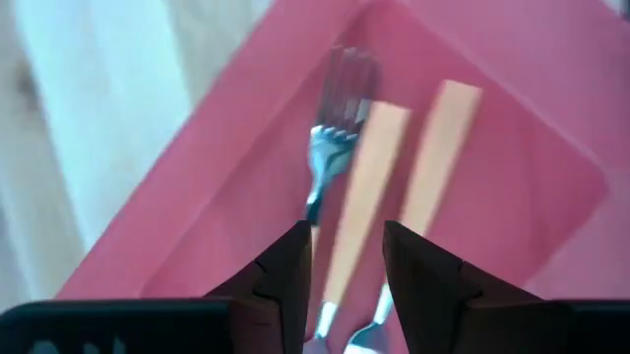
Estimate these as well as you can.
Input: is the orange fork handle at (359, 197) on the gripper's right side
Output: yes
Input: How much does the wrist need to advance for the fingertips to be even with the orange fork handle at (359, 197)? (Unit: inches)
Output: About 2.3 in along the axis.
